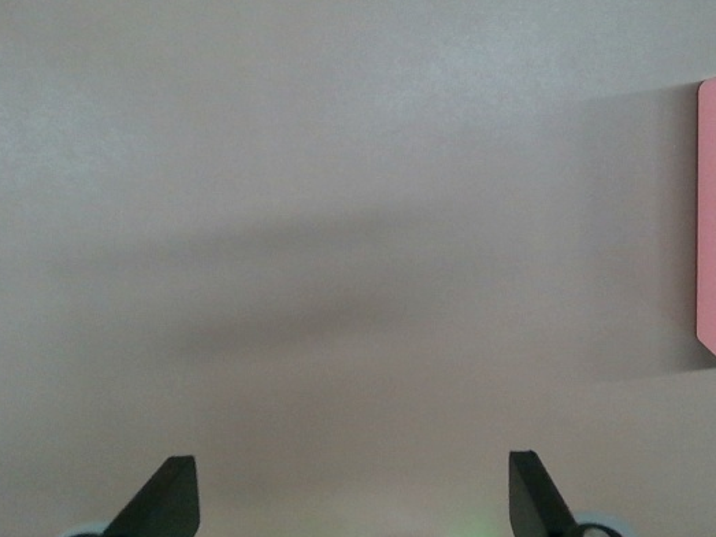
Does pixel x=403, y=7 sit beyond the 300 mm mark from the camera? Yep
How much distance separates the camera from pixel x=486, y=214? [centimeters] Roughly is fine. 60 cm
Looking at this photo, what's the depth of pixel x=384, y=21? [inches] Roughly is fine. 22 in
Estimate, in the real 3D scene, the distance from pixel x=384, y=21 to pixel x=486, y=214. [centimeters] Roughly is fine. 24 cm
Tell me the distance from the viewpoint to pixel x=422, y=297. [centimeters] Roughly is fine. 63 cm
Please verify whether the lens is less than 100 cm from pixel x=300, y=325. Yep
